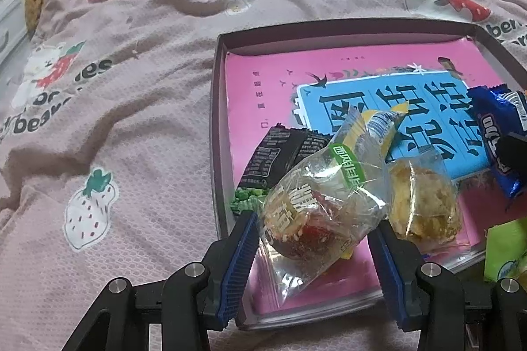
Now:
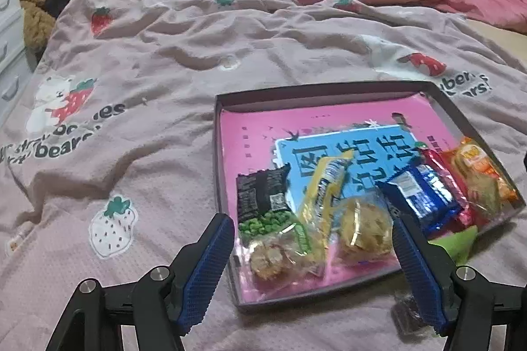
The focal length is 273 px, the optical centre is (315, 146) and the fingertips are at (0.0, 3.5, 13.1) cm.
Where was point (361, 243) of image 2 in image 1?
[419, 229]
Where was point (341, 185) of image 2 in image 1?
[390, 143]
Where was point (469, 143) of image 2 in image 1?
out of view
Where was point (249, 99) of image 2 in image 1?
[261, 38]
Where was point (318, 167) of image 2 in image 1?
[356, 121]
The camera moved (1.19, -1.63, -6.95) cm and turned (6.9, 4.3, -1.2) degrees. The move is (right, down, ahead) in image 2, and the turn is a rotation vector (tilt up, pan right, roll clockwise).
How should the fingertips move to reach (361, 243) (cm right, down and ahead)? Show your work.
In image 1: (419, 229)
Lens distortion: too large to triangulate
Depth ≈ 19.4 cm
Right of the camera ≈ 3.5 cm
Down from the camera ≈ 7.3 cm
From the fingertips = (right, down, depth) - fingertips = (3.5, 7.3, 19.4) - (0.0, 3.5, 13.1) = (3.5, 3.8, 6.3) cm
Would the fingertips close on that exact spot? no
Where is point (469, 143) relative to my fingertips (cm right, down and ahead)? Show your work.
In image 1: out of view, so can't triangulate
Depth ≈ 29.1 cm
Right of the camera ≈ 18.5 cm
Down from the camera ≈ -0.4 cm
From the fingertips = (right, down, depth) - fingertips = (18.5, -0.4, 29.1) - (0.0, 3.5, 13.1) = (18.5, -3.9, 16.0) cm
Would the fingertips close on that exact spot? no
